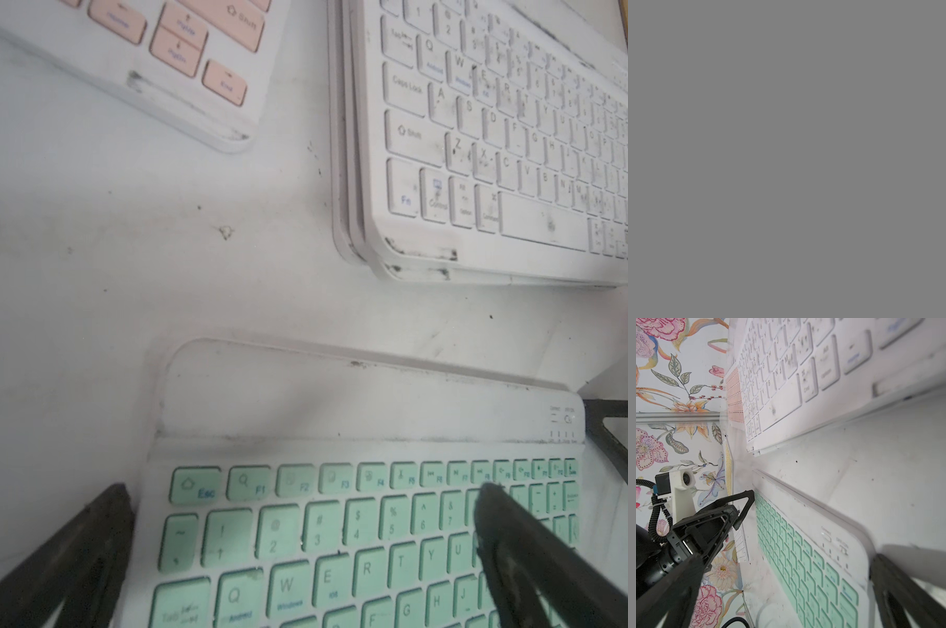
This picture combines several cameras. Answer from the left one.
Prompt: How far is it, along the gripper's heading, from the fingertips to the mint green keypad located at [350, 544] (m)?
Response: 0.015 meters

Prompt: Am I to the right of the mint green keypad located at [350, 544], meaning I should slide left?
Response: no

